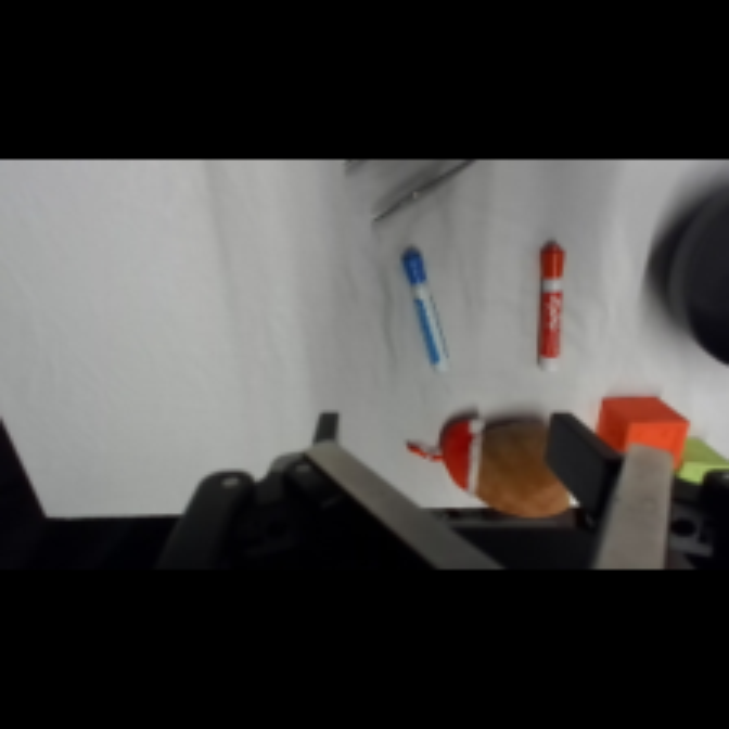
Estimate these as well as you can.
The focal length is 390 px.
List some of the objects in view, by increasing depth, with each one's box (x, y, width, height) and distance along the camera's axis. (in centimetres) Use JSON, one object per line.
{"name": "metal tweezers", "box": [374, 159, 104, 62], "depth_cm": 35.3}
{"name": "black round object", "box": [670, 192, 59, 172], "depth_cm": 36.0}
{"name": "red marker", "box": [540, 244, 26, 127], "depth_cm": 36.2}
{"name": "blue marker", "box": [404, 247, 45, 124], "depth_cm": 36.8}
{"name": "orange cube", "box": [599, 397, 91, 72], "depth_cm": 38.7}
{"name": "brown plush toy", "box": [410, 420, 160, 97], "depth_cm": 39.1}
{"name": "green block", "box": [677, 439, 52, 46], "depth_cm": 41.1}

